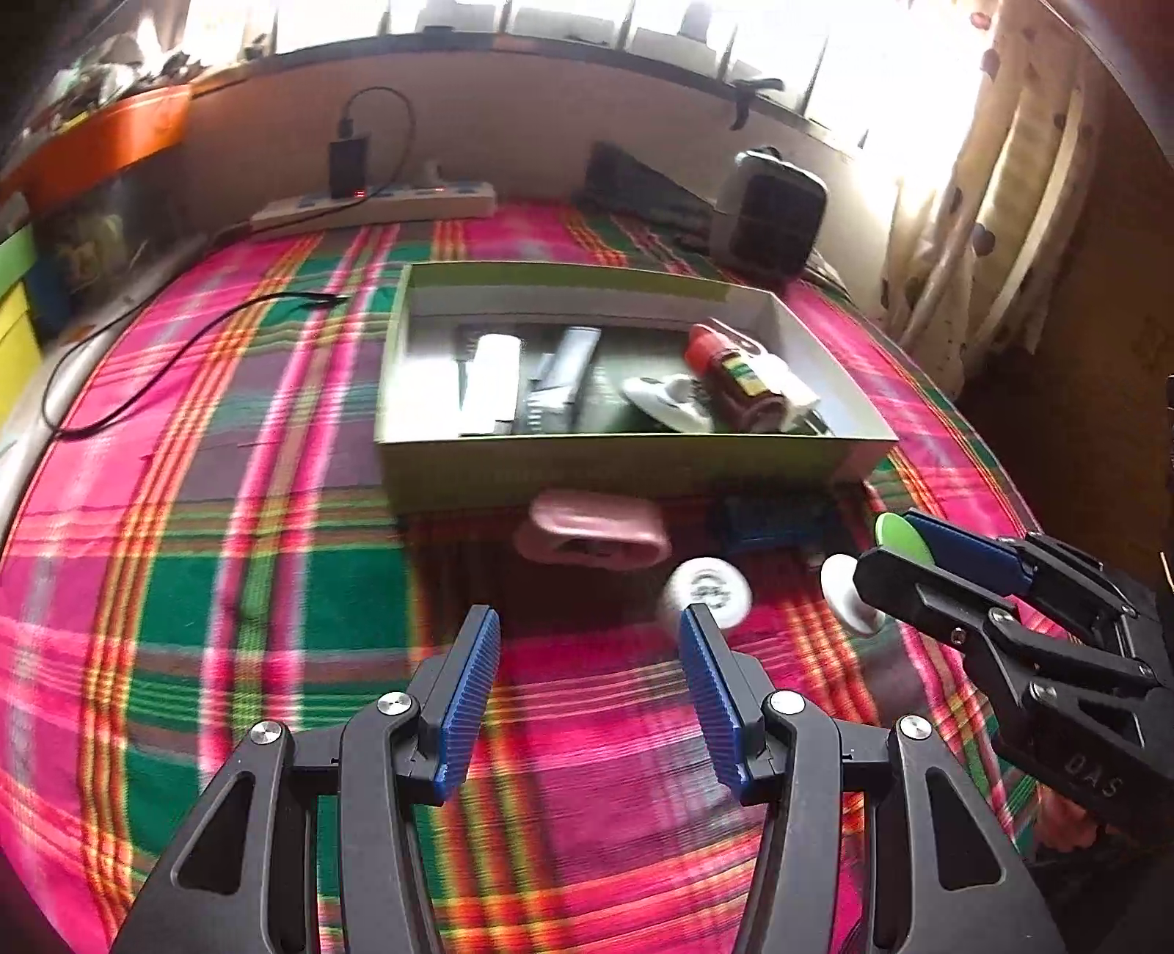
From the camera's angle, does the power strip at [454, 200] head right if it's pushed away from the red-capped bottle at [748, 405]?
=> no
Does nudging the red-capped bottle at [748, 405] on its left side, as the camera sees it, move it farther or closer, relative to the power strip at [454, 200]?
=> farther
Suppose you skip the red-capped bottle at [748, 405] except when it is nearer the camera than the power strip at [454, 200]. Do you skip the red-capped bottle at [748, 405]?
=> no
